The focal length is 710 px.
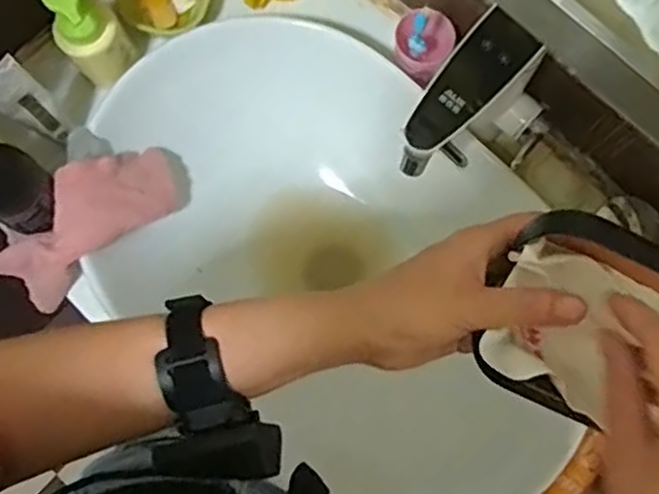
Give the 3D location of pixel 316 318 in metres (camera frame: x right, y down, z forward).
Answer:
(-0.007, 0.039, 0.396)

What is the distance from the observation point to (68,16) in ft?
2.19

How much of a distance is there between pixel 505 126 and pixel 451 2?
14.5 cm

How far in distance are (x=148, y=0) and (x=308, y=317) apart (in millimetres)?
534

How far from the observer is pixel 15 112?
0.70 meters

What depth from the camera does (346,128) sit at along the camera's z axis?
2.759 feet

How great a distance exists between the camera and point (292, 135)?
0.83 meters

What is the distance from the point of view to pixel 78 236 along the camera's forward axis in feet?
2.33

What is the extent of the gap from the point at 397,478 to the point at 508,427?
0.394 feet

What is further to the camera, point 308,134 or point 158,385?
point 308,134

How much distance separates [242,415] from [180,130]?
44.6cm

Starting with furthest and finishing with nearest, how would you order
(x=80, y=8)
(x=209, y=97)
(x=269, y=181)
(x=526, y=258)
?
(x=269, y=181), (x=209, y=97), (x=80, y=8), (x=526, y=258)

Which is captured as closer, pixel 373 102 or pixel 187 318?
pixel 187 318

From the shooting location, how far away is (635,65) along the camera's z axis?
18.24 inches

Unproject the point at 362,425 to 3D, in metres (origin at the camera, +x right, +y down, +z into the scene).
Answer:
(0.033, 0.178, 0.725)

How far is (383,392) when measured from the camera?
2.414 feet

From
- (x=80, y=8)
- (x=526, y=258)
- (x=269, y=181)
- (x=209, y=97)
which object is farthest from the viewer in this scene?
(x=269, y=181)

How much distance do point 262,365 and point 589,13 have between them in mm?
317

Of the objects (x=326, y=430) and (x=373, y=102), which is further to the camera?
(x=373, y=102)

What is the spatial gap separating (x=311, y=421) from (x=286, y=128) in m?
0.33

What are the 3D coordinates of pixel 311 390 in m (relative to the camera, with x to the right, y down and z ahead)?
(-0.018, 0.144, 0.729)

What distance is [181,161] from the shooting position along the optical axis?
811 mm

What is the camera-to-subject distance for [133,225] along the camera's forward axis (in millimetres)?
737
